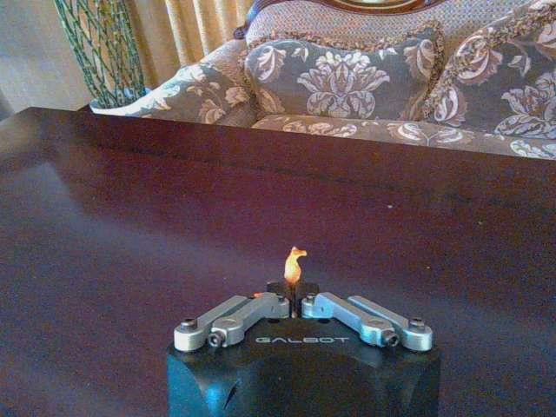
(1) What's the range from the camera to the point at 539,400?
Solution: It's roughly 163 millimeters from the lens.
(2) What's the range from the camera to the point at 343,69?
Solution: It's roughly 1184 millimeters from the lens.
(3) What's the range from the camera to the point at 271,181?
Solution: It's roughly 315 millimeters from the lens.
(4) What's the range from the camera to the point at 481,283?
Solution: It's roughly 212 millimeters from the lens.
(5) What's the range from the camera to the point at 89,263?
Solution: It's roughly 263 millimeters from the lens.
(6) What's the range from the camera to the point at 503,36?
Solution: It's roughly 975 millimeters from the lens.
